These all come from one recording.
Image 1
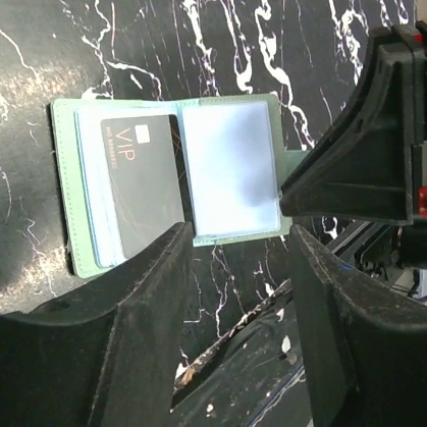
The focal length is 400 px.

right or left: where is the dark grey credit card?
left
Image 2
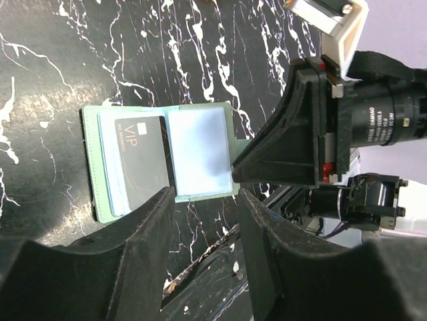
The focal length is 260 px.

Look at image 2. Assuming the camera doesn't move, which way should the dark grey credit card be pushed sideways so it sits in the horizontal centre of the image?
right
